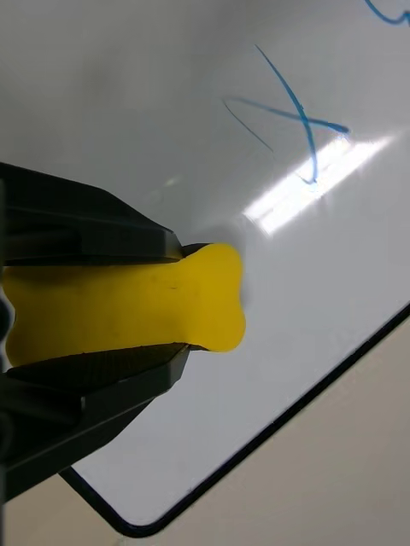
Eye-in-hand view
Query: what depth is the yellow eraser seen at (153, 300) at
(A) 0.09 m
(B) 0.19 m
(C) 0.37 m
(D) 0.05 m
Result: A
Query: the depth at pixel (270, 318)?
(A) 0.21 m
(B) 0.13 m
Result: B
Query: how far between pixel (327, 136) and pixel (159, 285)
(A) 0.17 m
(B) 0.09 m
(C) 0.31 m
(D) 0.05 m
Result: B
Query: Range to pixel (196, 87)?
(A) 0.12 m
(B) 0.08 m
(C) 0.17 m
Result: A
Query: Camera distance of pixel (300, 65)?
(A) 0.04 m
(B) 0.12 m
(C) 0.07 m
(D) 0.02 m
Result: B
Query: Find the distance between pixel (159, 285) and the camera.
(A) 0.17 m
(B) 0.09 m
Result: B
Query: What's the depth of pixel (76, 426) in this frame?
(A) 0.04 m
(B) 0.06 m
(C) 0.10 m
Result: B
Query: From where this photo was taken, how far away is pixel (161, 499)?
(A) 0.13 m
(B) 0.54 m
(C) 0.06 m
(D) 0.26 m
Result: A
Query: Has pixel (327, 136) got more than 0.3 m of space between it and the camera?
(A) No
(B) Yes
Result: A
